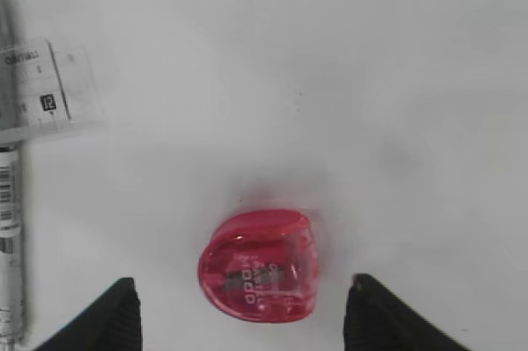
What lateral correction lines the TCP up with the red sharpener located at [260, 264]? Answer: Right: 0.7 centimetres.
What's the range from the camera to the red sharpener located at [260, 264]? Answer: 14.6 centimetres.
